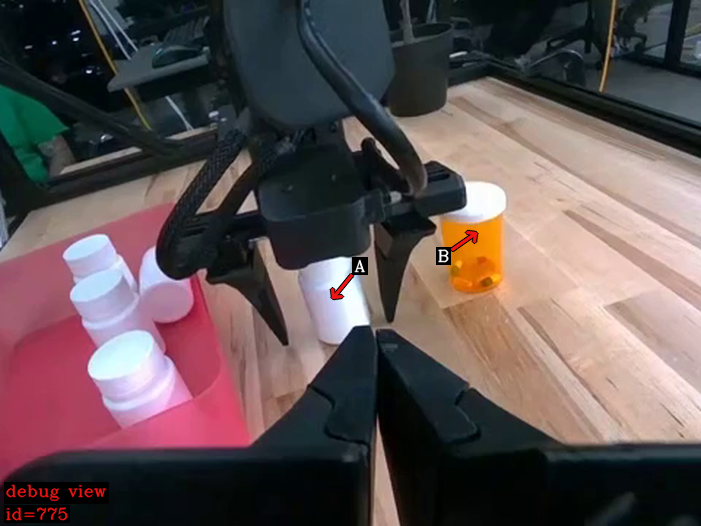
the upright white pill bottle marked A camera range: 29.8 cm.
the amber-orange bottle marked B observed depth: 30.4 cm.
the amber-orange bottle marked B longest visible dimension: 7.7 cm.
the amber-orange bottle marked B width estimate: 4.0 cm.
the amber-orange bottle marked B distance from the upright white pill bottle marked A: 10.0 cm.
